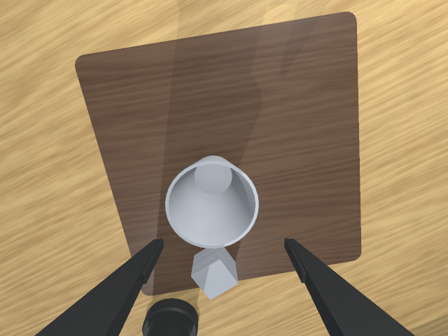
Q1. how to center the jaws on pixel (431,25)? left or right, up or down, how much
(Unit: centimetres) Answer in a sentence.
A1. The in-plane displacement between the gripper axis and pixel (431,25) amounts to 27.4 cm right and 21.0 cm up.

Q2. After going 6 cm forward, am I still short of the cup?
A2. Yes

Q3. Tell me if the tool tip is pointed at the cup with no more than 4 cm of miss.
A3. Yes

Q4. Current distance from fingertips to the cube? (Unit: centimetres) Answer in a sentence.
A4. Distance from the claw tips to the cube is estimated at 15.8 cm.

